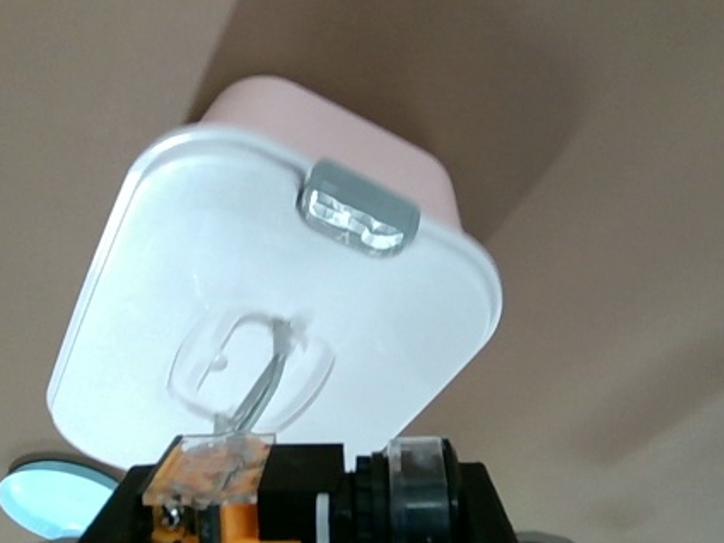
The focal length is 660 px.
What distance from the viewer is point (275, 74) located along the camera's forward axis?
0.472 m

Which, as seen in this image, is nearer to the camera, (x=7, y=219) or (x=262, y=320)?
(x=262, y=320)

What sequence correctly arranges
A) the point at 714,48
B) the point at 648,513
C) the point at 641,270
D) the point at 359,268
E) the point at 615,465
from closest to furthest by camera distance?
1. the point at 359,268
2. the point at 714,48
3. the point at 641,270
4. the point at 615,465
5. the point at 648,513

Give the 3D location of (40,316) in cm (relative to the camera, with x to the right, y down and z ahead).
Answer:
(-31.9, 4.5, 64.8)

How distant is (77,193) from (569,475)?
59.8 cm

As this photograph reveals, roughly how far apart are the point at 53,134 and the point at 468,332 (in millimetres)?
357

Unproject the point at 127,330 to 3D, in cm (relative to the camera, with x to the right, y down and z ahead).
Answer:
(-15.1, 3.8, 42.3)

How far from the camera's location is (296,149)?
35.2cm

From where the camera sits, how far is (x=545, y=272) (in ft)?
1.877

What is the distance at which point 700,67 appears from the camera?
0.449 m

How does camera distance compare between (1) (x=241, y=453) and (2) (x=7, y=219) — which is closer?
(1) (x=241, y=453)

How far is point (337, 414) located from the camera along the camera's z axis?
0.469m

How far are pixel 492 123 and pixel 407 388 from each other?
0.203 meters

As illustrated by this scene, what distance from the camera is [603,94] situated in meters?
0.467

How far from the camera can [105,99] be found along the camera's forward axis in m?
0.491

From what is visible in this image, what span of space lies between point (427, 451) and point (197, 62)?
1.303ft

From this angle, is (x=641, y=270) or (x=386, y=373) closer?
(x=386, y=373)

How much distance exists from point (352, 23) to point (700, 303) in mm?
387

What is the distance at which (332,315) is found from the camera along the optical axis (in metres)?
0.403

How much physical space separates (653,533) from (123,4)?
2.691ft

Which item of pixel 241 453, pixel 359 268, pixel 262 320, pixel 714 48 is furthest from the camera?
pixel 714 48

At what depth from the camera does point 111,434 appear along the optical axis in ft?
1.639

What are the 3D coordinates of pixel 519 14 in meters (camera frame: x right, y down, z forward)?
(0.105, -0.171, 0.434)
